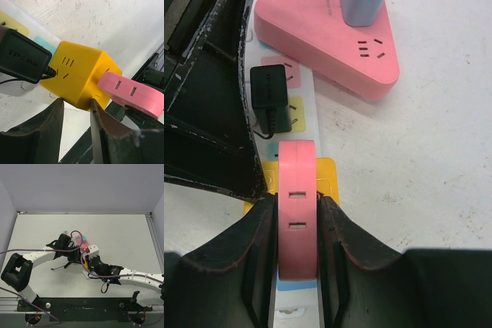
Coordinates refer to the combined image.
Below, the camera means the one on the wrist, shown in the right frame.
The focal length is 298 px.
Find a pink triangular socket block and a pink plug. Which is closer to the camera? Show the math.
Pink triangular socket block: at (336, 48), depth ≈ 24.4 cm
Pink plug: at (297, 164), depth ≈ 12.6 cm
Comparison: 12.6 < 24.4
Closer: pink plug
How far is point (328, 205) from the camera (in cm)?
12.3
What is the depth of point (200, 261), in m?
0.07
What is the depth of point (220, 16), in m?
0.12
